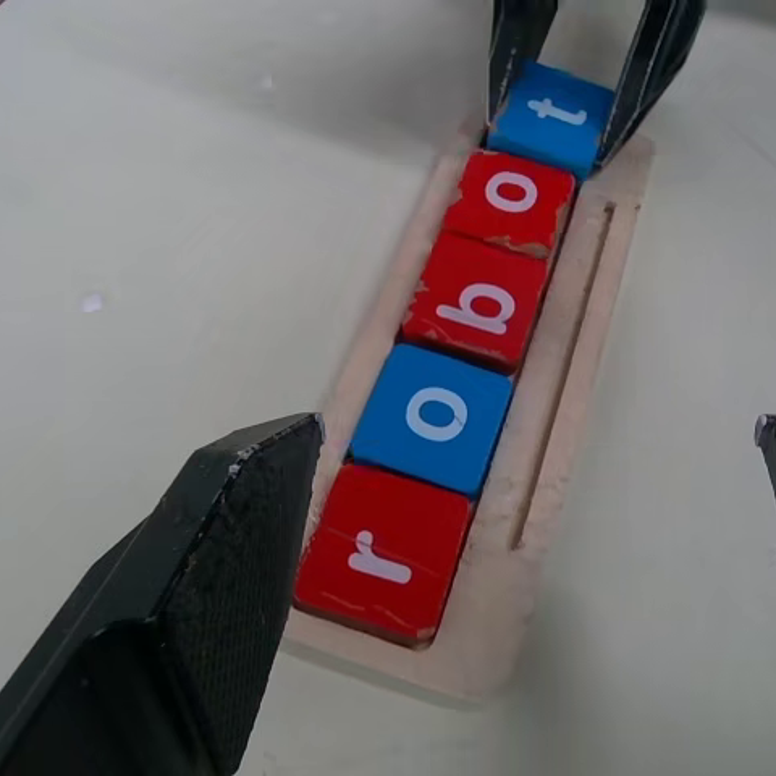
[request] Which way should I slide the crop box to centre the red tile near [513, 201], right or left?
[reply] right
[request] If only the right half of the picture were kept, would the red tile near [513, 201] be cropped out?
[reply] no
